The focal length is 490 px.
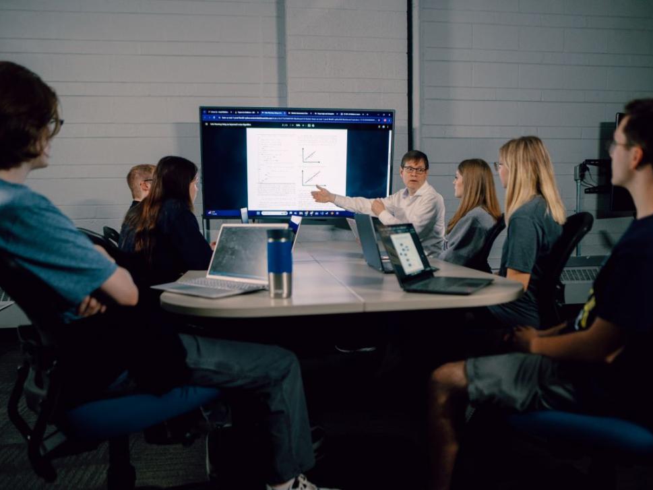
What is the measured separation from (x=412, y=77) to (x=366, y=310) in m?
3.00

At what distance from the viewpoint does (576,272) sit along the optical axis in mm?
4244

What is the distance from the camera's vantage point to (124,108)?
3.83 metres

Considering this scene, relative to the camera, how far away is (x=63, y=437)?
46.3 inches

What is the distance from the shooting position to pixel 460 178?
10.0 ft

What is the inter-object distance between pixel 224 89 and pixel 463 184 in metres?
2.10

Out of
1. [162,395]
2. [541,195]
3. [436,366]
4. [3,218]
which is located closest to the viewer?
[3,218]

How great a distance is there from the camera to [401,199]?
146 inches

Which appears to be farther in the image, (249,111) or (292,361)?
(249,111)

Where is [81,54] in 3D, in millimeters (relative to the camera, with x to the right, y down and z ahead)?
(-1877, -1459, 3766)

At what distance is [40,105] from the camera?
1.13m

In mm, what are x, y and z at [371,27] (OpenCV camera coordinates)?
(353, -1700, 3805)

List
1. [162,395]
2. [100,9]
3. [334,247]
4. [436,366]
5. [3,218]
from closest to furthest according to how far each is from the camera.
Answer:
[3,218]
[162,395]
[436,366]
[334,247]
[100,9]

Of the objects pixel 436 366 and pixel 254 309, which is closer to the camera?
pixel 254 309

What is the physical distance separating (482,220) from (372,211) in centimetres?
95

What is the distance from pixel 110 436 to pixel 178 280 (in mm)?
812

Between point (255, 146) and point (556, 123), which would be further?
point (556, 123)

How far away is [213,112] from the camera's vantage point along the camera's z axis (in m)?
3.39

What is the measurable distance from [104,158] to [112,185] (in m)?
0.21

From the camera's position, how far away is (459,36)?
4063mm

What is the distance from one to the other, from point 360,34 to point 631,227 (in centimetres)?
313

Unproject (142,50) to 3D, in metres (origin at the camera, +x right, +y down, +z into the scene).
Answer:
(-1.43, -1.51, 3.82)

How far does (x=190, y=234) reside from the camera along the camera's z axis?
2.23 meters
